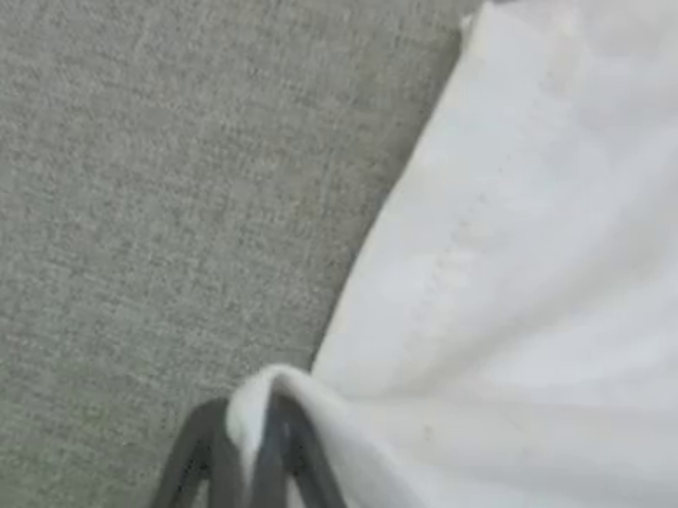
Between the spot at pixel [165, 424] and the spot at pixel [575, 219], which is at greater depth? spot at pixel [575, 219]
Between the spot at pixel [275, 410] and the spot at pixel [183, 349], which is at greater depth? spot at pixel [183, 349]
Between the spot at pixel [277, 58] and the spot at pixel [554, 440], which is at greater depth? spot at pixel [277, 58]
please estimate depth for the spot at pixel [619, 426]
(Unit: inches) 5.0
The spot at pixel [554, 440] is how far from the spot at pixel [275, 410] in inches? 1.9
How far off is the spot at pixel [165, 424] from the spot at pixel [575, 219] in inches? 2.9
